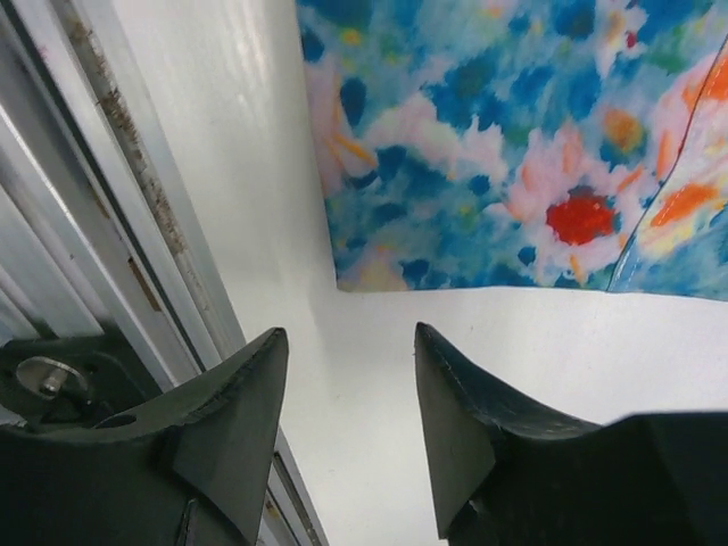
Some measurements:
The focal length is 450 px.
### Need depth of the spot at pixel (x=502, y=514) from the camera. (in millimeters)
63mm.

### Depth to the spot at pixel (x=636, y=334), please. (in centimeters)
18.4cm.

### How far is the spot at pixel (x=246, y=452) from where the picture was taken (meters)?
0.101m.

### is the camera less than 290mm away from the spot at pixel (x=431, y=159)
Yes.

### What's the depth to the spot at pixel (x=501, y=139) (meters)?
0.128m.

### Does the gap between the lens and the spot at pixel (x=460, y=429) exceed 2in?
Yes.

